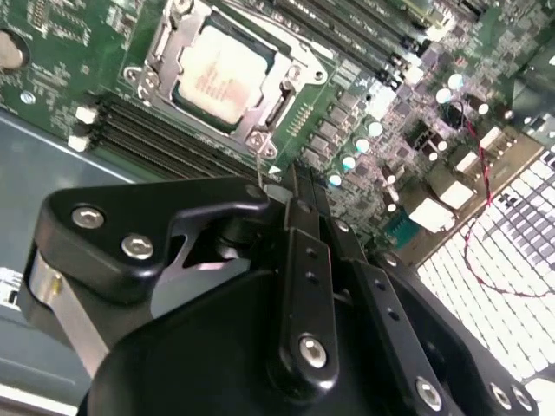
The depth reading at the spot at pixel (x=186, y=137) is 21.8 cm.
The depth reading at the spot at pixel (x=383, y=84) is 18.7 cm.
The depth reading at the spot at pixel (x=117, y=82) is 20.3 cm.
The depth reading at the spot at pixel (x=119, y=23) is 18.6 cm.
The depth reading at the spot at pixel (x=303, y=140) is 21.8 cm.
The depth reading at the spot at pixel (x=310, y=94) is 20.2 cm.
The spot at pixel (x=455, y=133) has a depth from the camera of 21.0 cm.
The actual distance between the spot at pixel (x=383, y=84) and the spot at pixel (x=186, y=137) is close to 12.1 cm.
